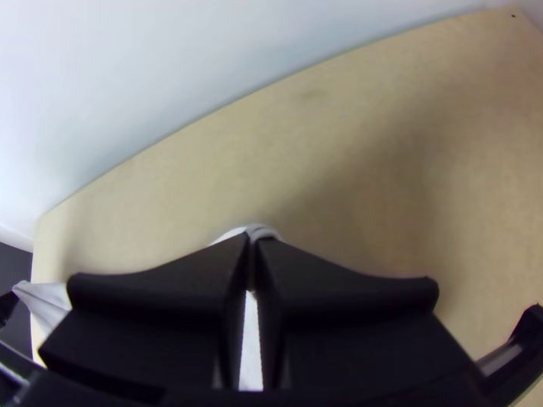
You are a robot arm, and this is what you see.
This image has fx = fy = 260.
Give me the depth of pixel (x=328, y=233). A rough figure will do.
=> It's roughly 0.20 meters from the lens.
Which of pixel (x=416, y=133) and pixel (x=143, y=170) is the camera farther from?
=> It's pixel (x=143, y=170).
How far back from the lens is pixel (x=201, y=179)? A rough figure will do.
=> I'd say 0.29 meters.
